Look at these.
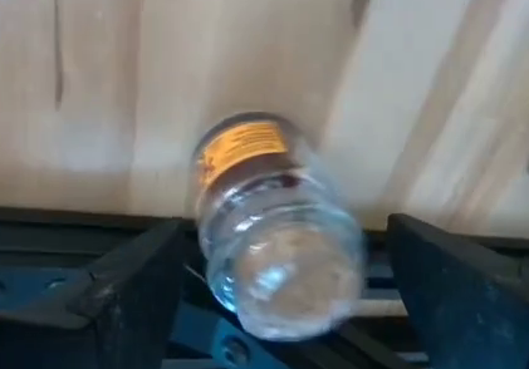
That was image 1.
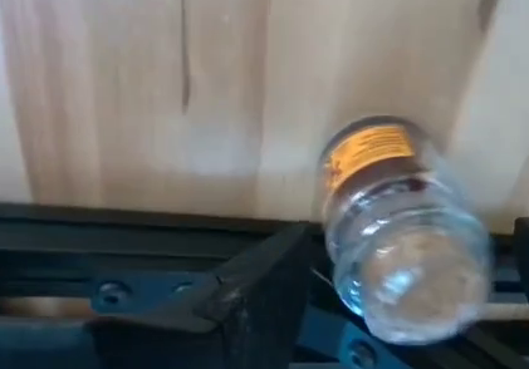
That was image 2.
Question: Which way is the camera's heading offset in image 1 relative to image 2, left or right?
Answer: right

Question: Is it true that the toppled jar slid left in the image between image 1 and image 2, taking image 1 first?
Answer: no

